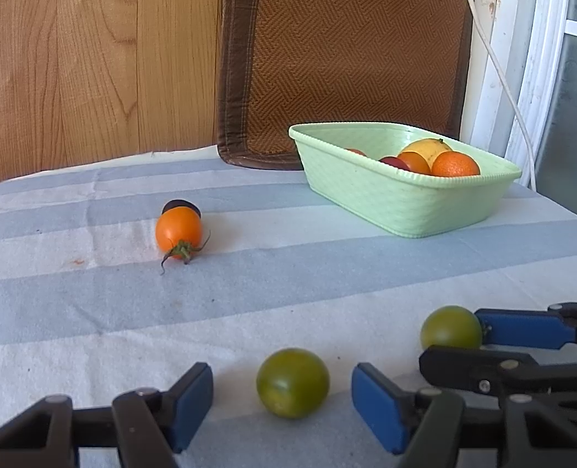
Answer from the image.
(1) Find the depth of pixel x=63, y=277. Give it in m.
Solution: Approximately 0.220 m.
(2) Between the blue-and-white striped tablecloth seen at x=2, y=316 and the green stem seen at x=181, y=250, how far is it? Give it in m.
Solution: Approximately 0.114 m.
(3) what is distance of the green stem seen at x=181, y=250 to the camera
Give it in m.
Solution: Approximately 0.237 m.
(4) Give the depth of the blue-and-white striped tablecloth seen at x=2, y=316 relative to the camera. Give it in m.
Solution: Approximately 0.182 m.
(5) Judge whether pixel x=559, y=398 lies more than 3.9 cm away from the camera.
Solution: Yes.
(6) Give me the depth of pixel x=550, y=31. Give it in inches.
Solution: Approximately 18.5 in.
